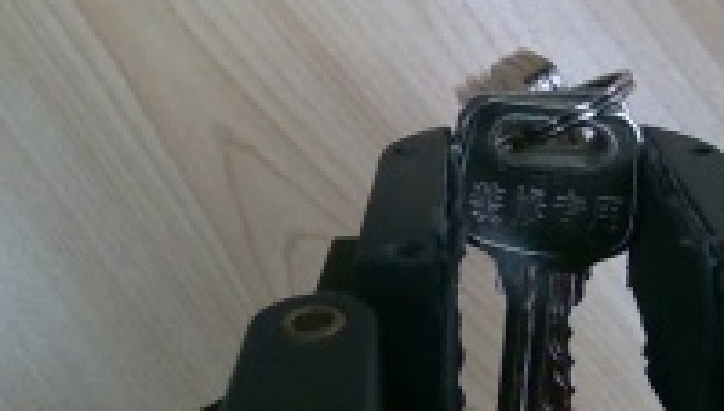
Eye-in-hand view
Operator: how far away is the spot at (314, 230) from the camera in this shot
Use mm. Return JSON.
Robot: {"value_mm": 196}
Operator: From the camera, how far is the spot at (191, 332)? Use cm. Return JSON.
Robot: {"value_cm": 19.7}
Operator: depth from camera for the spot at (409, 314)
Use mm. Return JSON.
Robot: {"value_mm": 77}
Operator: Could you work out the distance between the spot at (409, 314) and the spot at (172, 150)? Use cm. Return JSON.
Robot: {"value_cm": 13.3}
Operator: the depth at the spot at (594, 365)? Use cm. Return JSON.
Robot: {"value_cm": 19.0}
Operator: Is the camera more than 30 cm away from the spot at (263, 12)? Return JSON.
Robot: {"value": false}
